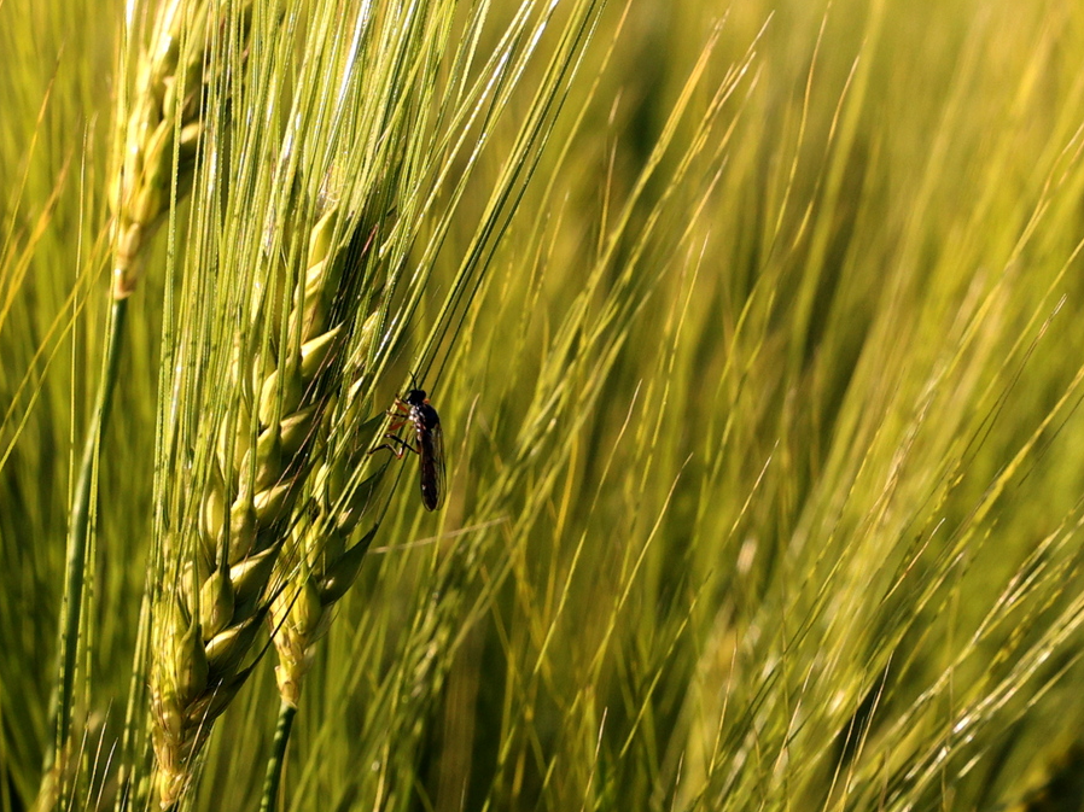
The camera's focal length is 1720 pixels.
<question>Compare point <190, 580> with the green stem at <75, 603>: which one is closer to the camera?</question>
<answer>point <190, 580></answer>
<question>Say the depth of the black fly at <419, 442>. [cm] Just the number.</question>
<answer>18.5</answer>
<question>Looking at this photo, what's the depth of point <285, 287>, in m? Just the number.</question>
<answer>0.162</answer>
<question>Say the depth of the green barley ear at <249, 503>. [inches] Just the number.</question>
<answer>6.4</answer>
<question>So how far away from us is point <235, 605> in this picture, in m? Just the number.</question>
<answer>0.163</answer>
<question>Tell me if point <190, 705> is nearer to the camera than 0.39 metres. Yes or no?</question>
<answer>yes</answer>
